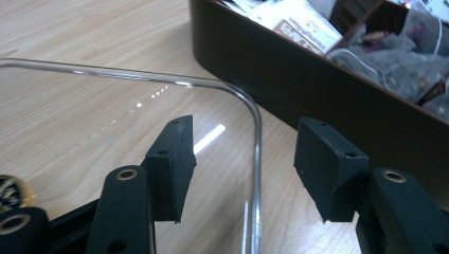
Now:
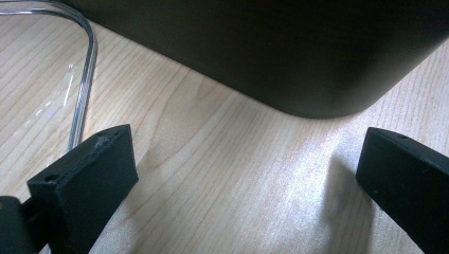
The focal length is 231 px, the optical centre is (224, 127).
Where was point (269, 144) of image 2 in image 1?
hidden
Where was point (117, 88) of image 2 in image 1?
[277, 156]
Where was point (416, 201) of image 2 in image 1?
on the gripper
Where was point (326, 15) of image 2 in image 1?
on the gripper
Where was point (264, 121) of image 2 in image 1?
hidden
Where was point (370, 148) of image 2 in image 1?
on the gripper
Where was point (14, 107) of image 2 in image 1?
[208, 156]
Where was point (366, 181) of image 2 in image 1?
on the gripper
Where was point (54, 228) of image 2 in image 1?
on the gripper
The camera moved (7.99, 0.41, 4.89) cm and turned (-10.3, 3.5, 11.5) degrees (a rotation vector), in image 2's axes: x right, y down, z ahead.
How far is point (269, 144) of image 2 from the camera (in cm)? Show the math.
Match in image 1: hidden, so can't triangulate
Estimated depth ≈ 10.0 cm
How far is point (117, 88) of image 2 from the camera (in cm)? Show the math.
Match in image 1: (277, 156)
Lens distortion: small
Without the rotation = (277, 156) rotated by (10.3, -3.5, -11.5) degrees = (263, 105)
Parallax in x = 263 - 117 = 146 px
Pixels from centre = 263 - 224 = 39 px
Depth = (focal length × move right - pixels from centre × move ahead) / parallax = (231 × 7.99 - 39 × 4.89) / 146 = (1845.69 - 190.71) / 146 = 1654.98 / 146 = 11.3 cm
